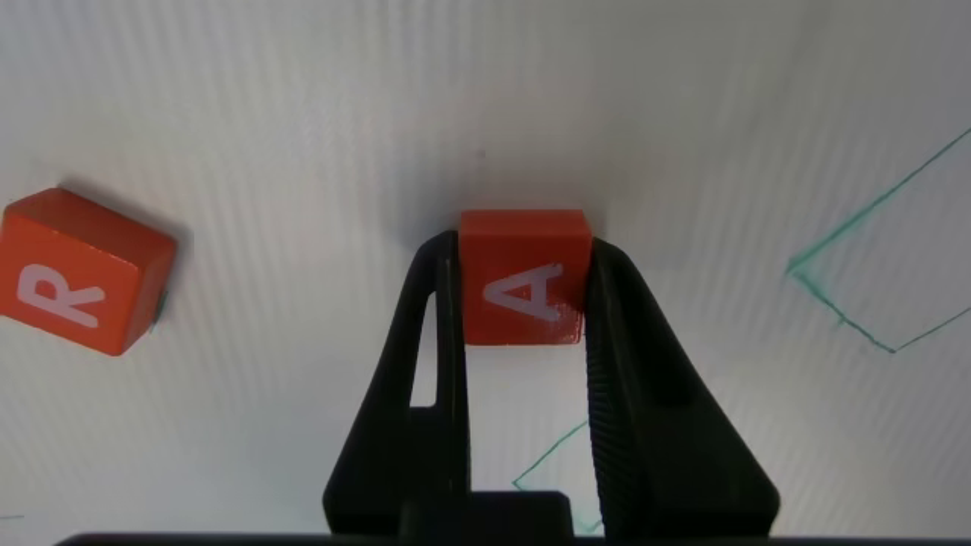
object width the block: 3cm
